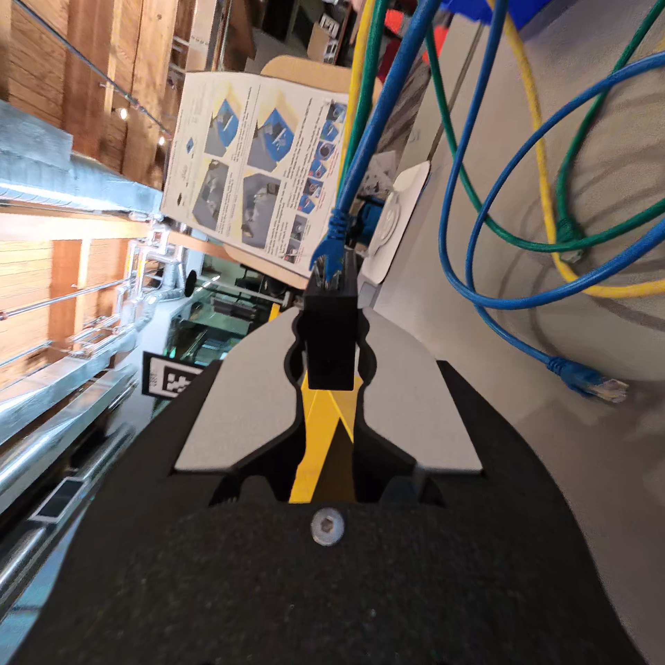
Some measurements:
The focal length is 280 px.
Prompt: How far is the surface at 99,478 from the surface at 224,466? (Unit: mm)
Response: approx. 6339 mm

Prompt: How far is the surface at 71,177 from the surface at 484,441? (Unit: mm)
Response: approx. 3325 mm

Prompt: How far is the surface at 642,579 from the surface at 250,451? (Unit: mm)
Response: approx. 198 mm

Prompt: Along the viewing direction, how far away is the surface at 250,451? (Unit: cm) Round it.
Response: approx. 7 cm

